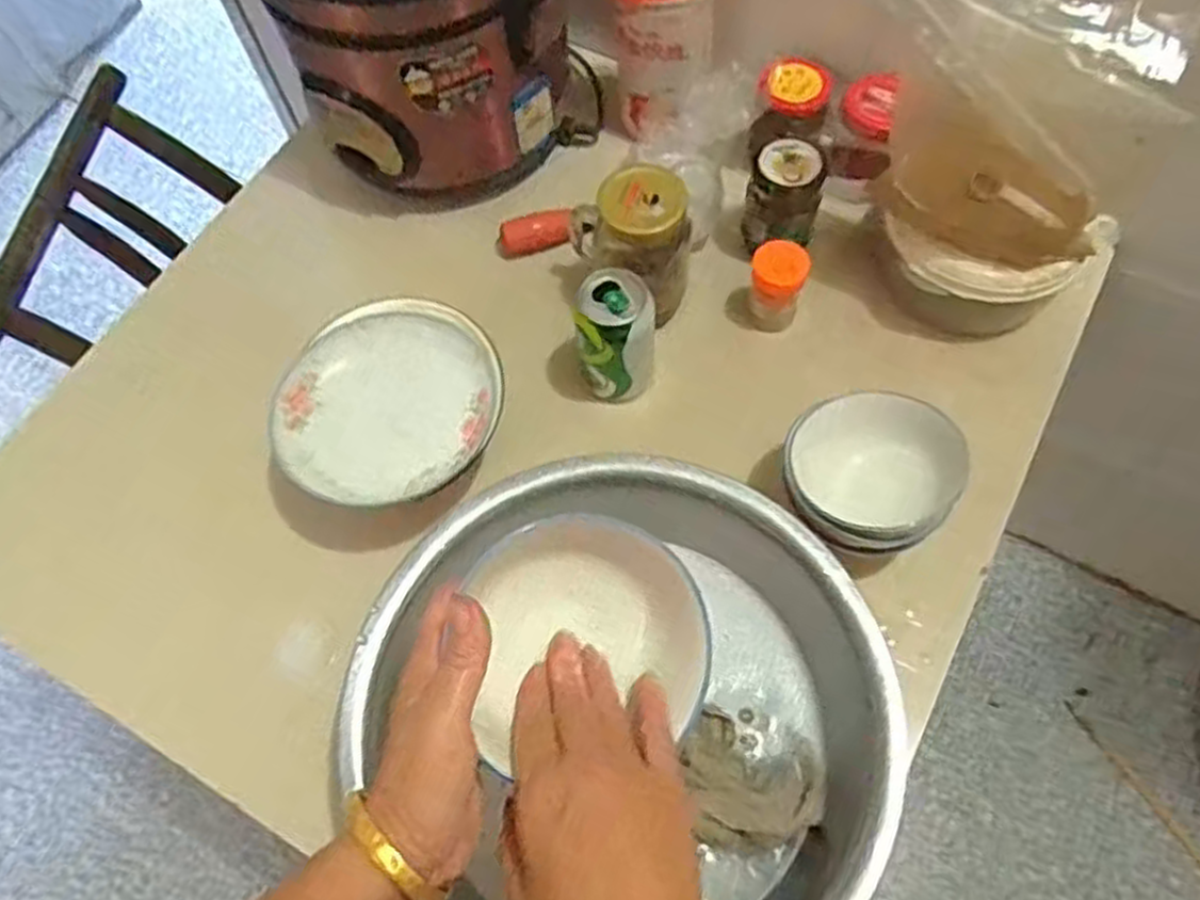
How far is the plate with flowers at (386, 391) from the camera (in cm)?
67.3
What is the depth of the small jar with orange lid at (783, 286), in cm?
74.1
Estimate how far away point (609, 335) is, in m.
0.678
